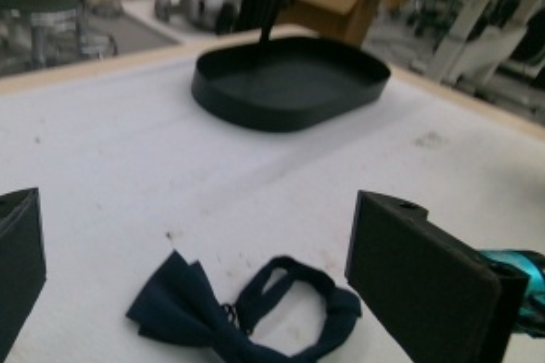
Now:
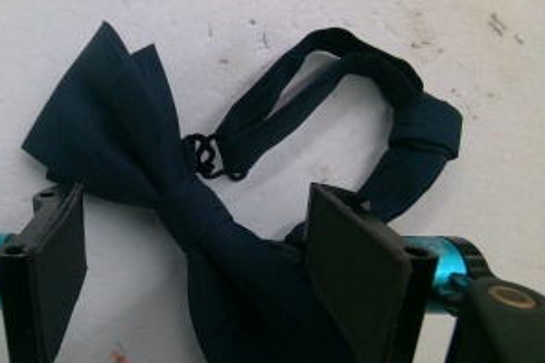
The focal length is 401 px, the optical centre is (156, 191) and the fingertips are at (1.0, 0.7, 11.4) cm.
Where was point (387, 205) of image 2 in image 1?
[333, 339]
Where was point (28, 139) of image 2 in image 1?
[130, 310]
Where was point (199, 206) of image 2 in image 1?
[235, 337]
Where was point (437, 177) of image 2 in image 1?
[356, 328]
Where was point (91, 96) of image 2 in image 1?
[167, 285]
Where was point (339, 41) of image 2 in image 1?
[287, 262]
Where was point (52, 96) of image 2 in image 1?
[144, 287]
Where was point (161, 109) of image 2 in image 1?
[208, 289]
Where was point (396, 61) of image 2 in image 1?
[319, 271]
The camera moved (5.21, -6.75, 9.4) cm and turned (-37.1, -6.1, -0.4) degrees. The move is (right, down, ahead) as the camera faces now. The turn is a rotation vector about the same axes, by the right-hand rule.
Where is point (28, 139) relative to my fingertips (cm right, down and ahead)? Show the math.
Match in image 1: (130, 310)
Lens distortion: small
Without the rotation = (130, 310) rotated by (37.1, 6.1, 0.4) degrees = (174, 40)
Disparity in x = 174 - 28 = 146 px
Pixels from centre = 174 - 156 = 18 px
Depth = (focal length * move right - pixels from centre * move ahead) / disparity = (401 * 5.21 - 18 * 9.4) / 146 = (2089.21 - 169.2) / 146 = 1920.01 / 146 = 13.2 cm
Right of the camera = (x - centre x) * depth / focal length = (28 - 156) * 13.2 / 401 = -4.2 cm
Down from the camera = (y - centre y) * depth / focal length = (139 - 191) * 13.2 / 401 = -1.7 cm
Offset = (right, down, depth) - fingertips = (-4.2, -1.7, 13.2) - (1.0, 0.7, 11.4) = (-5.2, -2.4, 1.8) cm
If I closed now, would that point be between the fingertips? no
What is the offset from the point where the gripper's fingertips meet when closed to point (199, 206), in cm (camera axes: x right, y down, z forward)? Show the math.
Match in image 1: (235, 337)
Lens distortion: small
Without the rotation = (235, 337) rotated by (37.1, 6.1, 0.4) degrees = (280, 68)
Disparity in y = 68 - 206 = -138 px
Pixels from centre = 68 - 191 = -123 px
Depth = (focal length * move down - pixels from centre * move ahead) / disparity = (401 * (-6.75) - (-123) * 9.4) / (-138) = (-2706.75 - (-1156.2)) / (-138) = -1550.55 / (-138) = 11.2 cm
Right of the camera = (x - centre x) * depth / focal length = (199 - 156) * 11.2 / 401 = 1.2 cm
Down from the camera = (y - centre y) * depth / focal length = (206 - 191) * 11.2 / 401 = 0.4 cm
Offset = (right, down, depth) - fingertips = (1.2, 0.4, 11.2) - (1.0, 0.7, 11.4) = (0.2, -0.3, -0.2) cm
If I closed now, would that point be between the fingertips? yes
